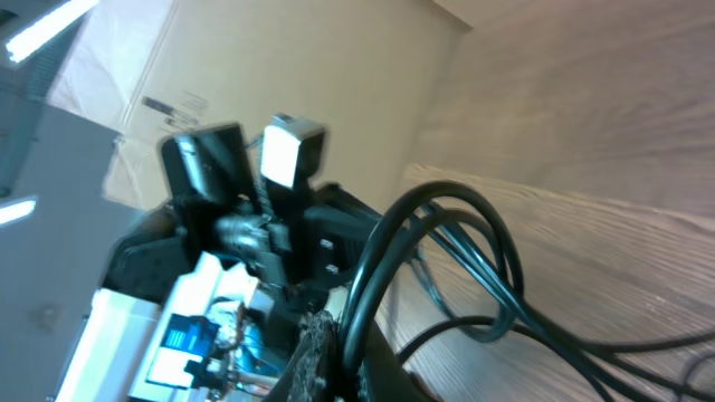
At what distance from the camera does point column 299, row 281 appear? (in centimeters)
27.8
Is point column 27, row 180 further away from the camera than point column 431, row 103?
Yes
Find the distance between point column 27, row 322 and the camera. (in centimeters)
297.3
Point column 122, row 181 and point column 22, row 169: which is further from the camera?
point column 22, row 169
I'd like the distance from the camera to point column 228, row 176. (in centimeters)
30.5
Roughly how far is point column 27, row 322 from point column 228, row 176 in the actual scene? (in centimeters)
386.4
